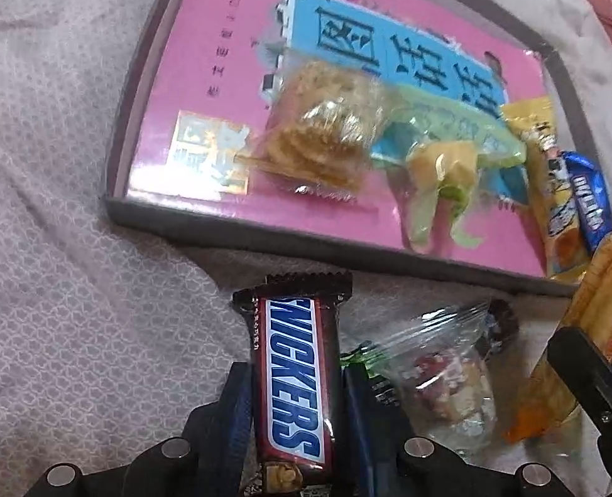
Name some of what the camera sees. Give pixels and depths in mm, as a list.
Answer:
- Snickers [294,384]: 108 mm
- green-wrapped sweet [442,146]: 160 mm

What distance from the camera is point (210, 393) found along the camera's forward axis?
0.398 ft

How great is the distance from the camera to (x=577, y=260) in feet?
0.626

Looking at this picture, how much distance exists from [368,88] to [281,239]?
81mm

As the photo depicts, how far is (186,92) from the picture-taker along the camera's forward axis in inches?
5.85

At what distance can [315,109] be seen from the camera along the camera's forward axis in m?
0.141

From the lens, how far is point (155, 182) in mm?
133

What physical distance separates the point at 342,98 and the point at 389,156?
0.045m

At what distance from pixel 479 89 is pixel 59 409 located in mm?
289

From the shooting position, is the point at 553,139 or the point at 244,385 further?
the point at 553,139

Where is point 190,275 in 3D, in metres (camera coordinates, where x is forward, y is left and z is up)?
(0.120, 0.037, -0.008)

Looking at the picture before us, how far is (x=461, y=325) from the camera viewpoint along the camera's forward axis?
154 millimetres

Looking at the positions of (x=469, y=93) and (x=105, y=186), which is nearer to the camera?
(x=105, y=186)

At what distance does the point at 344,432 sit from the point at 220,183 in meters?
0.098

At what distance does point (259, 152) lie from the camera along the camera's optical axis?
0.153 metres

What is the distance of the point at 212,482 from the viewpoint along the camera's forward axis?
0.067m

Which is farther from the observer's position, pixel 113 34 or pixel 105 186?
pixel 113 34

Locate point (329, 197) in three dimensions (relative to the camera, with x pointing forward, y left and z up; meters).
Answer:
(0.157, -0.010, 0.021)
